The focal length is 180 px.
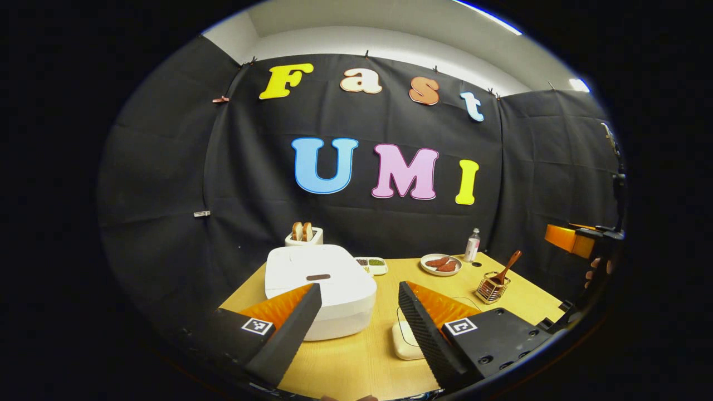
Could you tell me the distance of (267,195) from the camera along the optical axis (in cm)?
82.8

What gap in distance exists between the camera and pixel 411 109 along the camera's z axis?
82.3 cm

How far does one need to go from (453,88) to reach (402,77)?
346 millimetres

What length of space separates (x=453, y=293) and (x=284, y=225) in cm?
84.6

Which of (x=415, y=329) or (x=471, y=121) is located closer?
(x=415, y=329)

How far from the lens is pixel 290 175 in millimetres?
857

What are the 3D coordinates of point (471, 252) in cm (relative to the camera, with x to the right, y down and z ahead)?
(57.1, 27.6, 72.9)

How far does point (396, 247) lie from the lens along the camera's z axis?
91.9 centimetres

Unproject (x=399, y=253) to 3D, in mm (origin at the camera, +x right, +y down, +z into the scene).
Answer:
(227, 305, 922)

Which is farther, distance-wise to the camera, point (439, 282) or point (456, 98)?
point (456, 98)

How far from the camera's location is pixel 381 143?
858 mm

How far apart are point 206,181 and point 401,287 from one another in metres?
1.051

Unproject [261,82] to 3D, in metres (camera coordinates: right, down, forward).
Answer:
(-0.593, -0.855, 0.721)

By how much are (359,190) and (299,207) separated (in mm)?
321

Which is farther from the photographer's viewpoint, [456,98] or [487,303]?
[456,98]

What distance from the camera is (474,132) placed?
32.48 inches

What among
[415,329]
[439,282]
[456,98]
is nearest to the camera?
[415,329]

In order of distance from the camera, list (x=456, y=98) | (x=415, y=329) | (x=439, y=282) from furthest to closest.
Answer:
1. (x=456, y=98)
2. (x=439, y=282)
3. (x=415, y=329)

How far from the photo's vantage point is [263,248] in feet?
2.825

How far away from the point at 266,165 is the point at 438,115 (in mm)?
1003

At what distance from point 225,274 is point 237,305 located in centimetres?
53.7

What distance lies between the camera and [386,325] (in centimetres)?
37.8

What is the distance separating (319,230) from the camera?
0.805 meters
